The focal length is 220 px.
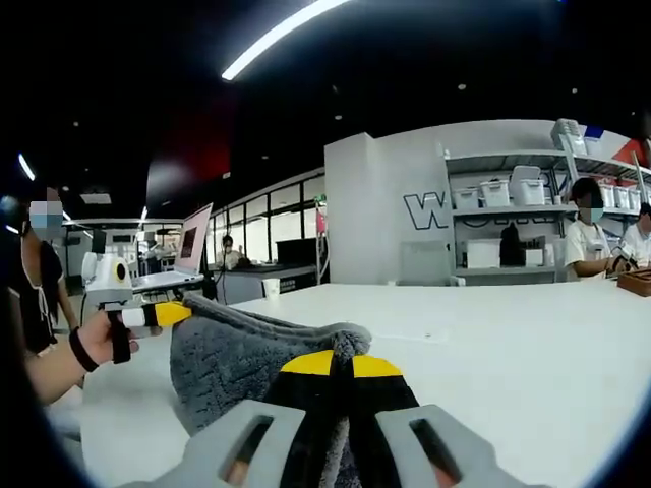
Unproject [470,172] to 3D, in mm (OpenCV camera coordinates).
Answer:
(1571, -968, 2047)

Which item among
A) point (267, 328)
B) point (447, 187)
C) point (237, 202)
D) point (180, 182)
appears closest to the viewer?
point (267, 328)

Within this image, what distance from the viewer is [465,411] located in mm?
164

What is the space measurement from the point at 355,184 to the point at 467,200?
143.2cm

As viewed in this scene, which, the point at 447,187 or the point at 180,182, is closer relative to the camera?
the point at 180,182

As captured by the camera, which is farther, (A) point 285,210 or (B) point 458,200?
(A) point 285,210

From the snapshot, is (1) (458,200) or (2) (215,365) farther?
(1) (458,200)

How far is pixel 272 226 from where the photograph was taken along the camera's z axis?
4496 mm

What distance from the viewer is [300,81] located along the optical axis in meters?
1.737

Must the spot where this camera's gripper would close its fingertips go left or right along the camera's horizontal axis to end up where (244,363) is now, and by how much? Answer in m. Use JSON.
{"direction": "left", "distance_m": 0.086}

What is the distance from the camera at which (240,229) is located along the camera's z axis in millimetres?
5121

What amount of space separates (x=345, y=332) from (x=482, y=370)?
0.901 ft

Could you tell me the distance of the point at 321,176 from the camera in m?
3.786

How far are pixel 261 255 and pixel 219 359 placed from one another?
480.1cm

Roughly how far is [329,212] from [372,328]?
8.328ft

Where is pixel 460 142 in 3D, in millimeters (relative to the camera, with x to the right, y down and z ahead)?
(1589, -1440, 2168)

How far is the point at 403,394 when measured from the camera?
0.066 meters

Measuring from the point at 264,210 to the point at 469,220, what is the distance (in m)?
4.082

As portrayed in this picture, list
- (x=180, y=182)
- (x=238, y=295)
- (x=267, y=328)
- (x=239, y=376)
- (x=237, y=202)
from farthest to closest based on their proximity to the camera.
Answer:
(x=237, y=202)
(x=238, y=295)
(x=180, y=182)
(x=267, y=328)
(x=239, y=376)

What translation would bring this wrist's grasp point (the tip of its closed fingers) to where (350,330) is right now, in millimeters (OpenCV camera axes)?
(-3, -8, 0)

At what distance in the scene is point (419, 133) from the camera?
8.039 ft

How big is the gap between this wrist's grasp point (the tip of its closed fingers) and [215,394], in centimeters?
12.8

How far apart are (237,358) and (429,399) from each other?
0.748ft

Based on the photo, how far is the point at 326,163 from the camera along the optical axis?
9.596 feet

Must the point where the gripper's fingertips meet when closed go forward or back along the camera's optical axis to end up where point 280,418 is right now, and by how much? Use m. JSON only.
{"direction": "back", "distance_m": 0.077}

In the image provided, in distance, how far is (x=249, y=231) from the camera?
4.927 metres

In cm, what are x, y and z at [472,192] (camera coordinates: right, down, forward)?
(135.8, -61.9, 178.6)
